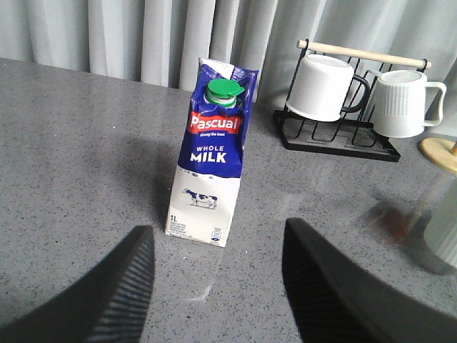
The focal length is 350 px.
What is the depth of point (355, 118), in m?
0.765
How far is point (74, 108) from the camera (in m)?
0.623
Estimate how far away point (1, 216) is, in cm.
40.1
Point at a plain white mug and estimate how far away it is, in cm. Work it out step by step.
Location: (398, 113)
Opposite edges: (407, 70), (407, 136)
Apparent span = 136 − 70 = 66 px
Real span ≈ 11.6 cm
Distance = focal length × real span / apparent span = 350 × 11.6 / 66 = 61.5 cm
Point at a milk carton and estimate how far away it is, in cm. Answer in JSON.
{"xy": [210, 162], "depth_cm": 35.2}
